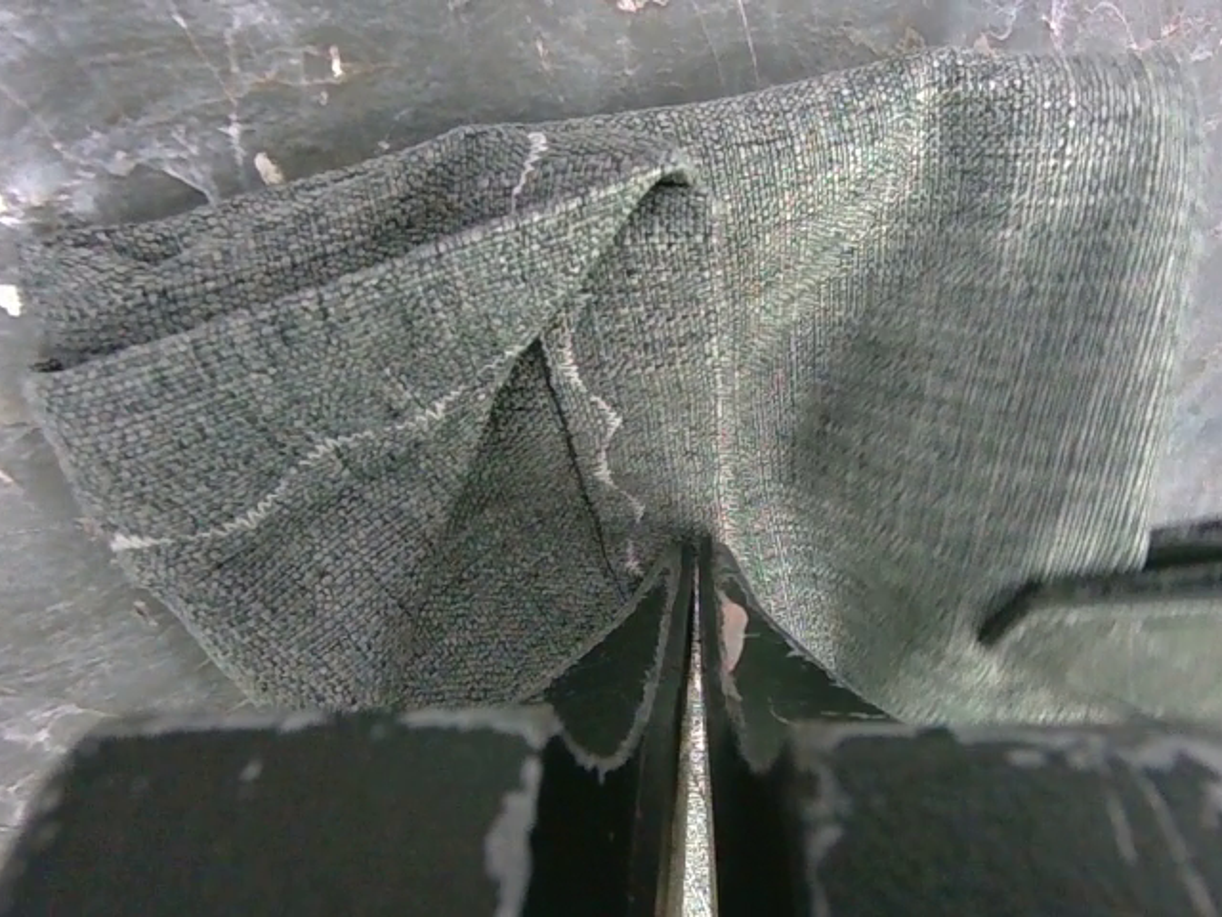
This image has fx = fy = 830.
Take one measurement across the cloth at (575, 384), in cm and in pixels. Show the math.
Real size ~ 14.2 cm
Edges: (29, 384), (1167, 384)
Apparent size = 1167 - 29 = 1138 px
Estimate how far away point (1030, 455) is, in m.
0.125
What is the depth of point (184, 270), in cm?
9.5
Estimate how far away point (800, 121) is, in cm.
12.6
